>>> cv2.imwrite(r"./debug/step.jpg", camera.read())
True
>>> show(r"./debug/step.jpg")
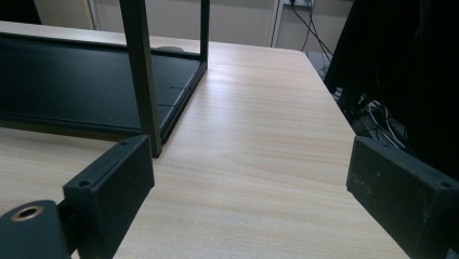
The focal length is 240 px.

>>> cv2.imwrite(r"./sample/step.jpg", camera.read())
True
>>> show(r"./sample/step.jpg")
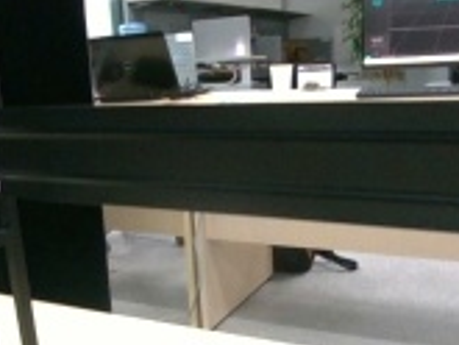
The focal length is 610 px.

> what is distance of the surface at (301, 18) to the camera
Approx. 5442 millimeters.
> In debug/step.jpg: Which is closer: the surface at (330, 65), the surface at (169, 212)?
The surface at (169, 212).
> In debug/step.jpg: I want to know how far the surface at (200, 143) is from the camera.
Approx. 219 millimeters.
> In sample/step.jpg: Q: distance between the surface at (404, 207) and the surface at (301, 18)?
Approx. 5402 millimeters.
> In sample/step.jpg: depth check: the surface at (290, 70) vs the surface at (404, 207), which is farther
The surface at (290, 70).
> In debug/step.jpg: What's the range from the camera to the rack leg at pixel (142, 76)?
Approx. 155 millimeters.
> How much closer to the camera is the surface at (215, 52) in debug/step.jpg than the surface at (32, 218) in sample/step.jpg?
993 millimeters.
